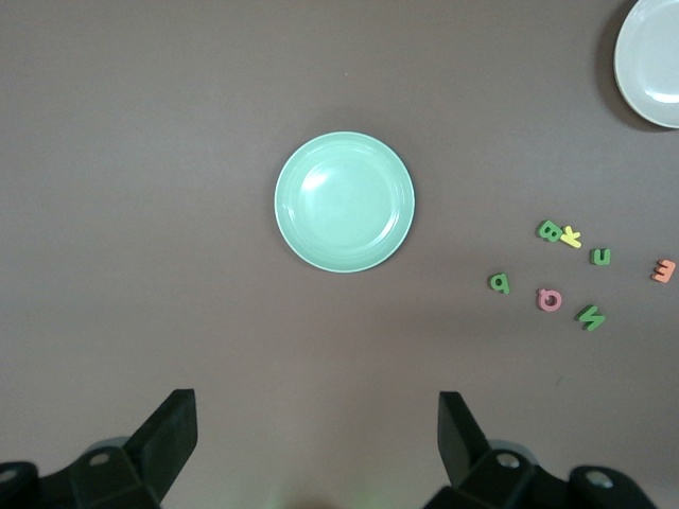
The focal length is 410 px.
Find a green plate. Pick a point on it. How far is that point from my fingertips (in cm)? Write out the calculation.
Where the fingertips would meet: pixel (317, 414), depth ≈ 16.4 cm
Green plate: pixel (345, 203), depth ≈ 60.8 cm
Forward = object depth − fingertip depth = 60.8 − 16.4 = 44.4 cm
Right of the fingertips ≈ 1.4 cm
Down from the fingertips ≈ -14.5 cm
Straight-line distance = √(forward² + right² + down²) = √(44.4² + 1.4² + (-14.5)²) = 46.7 cm
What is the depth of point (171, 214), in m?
0.62
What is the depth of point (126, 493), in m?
0.09
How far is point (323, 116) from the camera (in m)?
0.59
